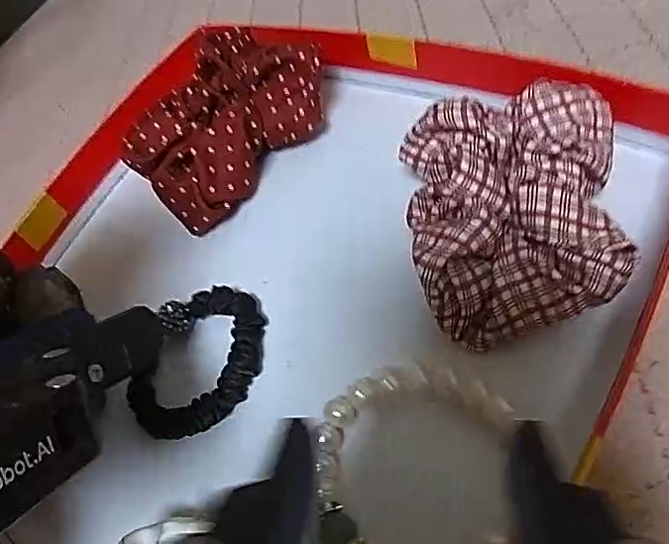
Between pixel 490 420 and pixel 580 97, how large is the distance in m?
0.107

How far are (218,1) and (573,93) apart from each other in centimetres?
29.3

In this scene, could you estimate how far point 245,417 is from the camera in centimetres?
19.5

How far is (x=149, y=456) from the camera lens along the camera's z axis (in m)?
0.201

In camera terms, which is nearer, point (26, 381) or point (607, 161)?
point (26, 381)

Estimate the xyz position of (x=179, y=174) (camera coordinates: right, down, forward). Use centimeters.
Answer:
(-6.3, -3.9, 24.0)

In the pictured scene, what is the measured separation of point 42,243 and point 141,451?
13.1cm

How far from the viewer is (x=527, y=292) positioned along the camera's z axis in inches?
6.60

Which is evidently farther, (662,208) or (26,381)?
(662,208)

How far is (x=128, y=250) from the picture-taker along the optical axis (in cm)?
26.4

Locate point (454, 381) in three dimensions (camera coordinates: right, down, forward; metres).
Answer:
(0.035, 0.033, 0.175)

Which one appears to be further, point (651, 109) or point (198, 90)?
point (198, 90)

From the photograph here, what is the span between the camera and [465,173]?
17.9cm

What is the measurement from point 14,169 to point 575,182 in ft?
1.171

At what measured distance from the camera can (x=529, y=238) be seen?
0.168 metres

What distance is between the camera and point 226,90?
0.848 feet

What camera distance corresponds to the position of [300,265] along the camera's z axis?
0.221 meters

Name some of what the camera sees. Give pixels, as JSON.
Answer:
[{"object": "pearl bracelet", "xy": [419, 476]}]
